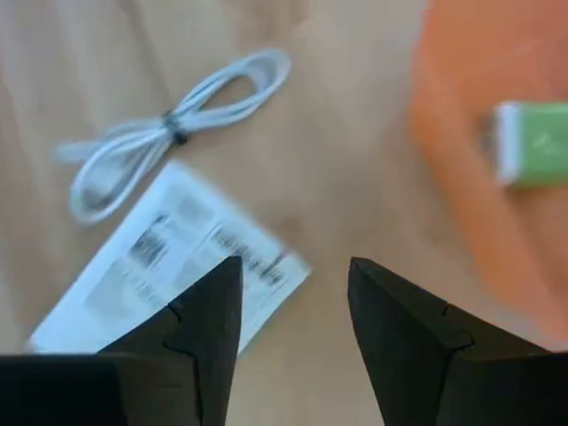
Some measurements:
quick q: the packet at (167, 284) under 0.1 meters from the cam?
no

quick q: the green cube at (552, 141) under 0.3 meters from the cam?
yes

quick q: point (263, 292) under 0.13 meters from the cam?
no

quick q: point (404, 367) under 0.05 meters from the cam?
no

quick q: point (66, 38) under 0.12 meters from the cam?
no

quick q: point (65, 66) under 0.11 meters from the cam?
no

